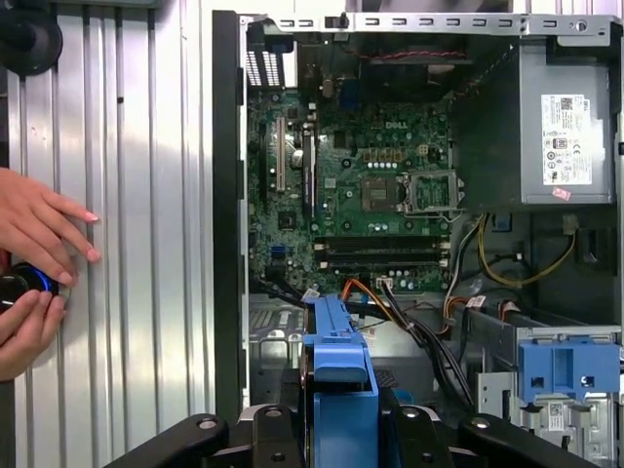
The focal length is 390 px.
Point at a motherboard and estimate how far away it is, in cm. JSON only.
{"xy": [354, 195], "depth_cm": 47.0}
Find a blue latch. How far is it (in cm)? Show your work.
Pixel: (577, 366)
Edge pixels: (567, 339), (570, 396)
Size in pixels = √((570 - 567)² + (396 - 339)²) = 57 px
Physical size ≈ 4.6 cm
Depth = focal length · physical size / size in pixels = 390 · 4.6 / 57 = 31.5 cm
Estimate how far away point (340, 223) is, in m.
0.469
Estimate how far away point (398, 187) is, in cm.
47.1
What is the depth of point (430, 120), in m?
0.473
